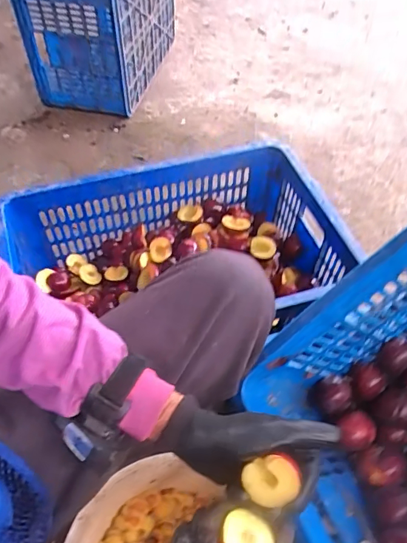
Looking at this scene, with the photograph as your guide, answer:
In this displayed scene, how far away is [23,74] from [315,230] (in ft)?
4.37

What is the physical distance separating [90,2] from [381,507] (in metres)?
1.40

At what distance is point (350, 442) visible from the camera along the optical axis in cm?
54.0

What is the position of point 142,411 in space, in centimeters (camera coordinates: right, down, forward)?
(-5.1, 11.7, 34.0)

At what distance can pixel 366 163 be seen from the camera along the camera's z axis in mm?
1360

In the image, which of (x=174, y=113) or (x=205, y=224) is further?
(x=174, y=113)

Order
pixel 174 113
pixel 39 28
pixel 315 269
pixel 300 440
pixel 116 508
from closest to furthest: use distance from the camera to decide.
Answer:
pixel 300 440 < pixel 116 508 < pixel 315 269 < pixel 39 28 < pixel 174 113

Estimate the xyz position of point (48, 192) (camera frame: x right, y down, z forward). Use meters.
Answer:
(-0.271, -0.129, 0.785)

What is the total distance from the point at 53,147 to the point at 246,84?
29.17 inches

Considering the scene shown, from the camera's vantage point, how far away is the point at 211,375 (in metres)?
0.42

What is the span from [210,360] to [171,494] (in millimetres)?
298

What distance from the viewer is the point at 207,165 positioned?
85.5cm

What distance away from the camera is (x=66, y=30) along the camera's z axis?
1.34 metres

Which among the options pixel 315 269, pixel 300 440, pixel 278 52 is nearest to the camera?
pixel 300 440

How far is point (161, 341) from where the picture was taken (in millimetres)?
409

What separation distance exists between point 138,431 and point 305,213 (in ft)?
1.91

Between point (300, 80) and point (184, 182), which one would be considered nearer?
point (184, 182)

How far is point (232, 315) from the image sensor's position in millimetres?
413

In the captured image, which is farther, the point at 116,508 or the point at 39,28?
the point at 39,28

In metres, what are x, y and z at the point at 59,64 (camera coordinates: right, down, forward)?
(-0.431, -0.592, 1.410)

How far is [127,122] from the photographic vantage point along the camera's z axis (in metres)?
1.48

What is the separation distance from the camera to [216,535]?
30.2 centimetres

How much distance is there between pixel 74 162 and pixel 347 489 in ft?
4.00
